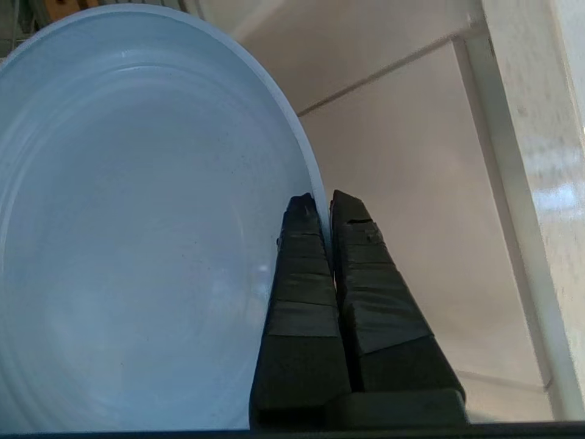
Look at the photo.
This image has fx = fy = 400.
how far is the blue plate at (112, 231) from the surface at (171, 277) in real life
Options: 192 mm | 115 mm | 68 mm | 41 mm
41 mm
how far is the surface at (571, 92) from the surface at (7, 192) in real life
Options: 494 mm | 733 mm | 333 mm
333 mm
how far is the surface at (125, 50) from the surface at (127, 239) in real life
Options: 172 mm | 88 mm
88 mm
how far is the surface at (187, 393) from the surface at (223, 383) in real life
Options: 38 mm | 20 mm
20 mm
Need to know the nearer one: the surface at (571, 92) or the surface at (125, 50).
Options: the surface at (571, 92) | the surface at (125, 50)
the surface at (125, 50)
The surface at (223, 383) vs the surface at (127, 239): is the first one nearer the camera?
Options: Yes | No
Yes
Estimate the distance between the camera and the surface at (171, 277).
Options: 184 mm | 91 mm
184 mm
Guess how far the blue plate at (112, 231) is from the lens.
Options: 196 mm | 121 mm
196 mm
